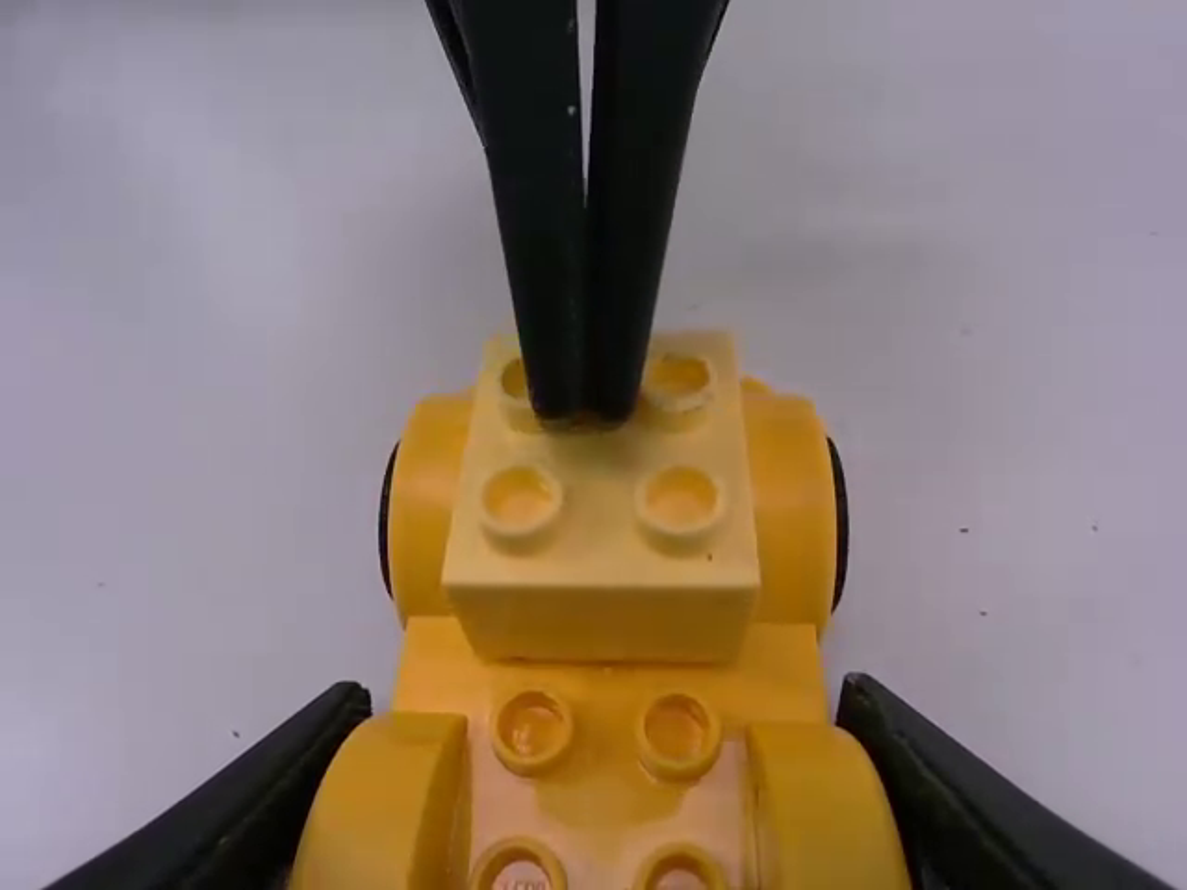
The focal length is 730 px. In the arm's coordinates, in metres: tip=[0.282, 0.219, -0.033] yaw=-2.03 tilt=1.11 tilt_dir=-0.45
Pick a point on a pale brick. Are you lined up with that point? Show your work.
Pale brick: pixel (603, 590)
Going straight down, the gripper lands at: (601, 720)
Error right in the picture ≈ 0.002 m
Error up in the picture ≈ 0.002 m
Picture right, in the arm's axes = (cos(yaw), sin(yaw)) = (cos(-2.03), sin(-2.03)) = (-0.443, -0.896)
Picture up, in the arm's axes = (-sin(yaw), cos(yaw)) = (0.896, -0.443)
Move = error right · picture right + error up · picture up = 0.002 · (-0.443, -0.896) + 0.002 · (0.896, -0.443) = (0.001, -0.003) m
New position = tip + move = (0.282, 0.219) + (0.001, -0.003) = (0.283, 0.216) m
Distance to move = √(0.001² + (-0.003)²) = 0.003 m
Lined up (within 0.02 m)? 0.003 < 0.02, so yes
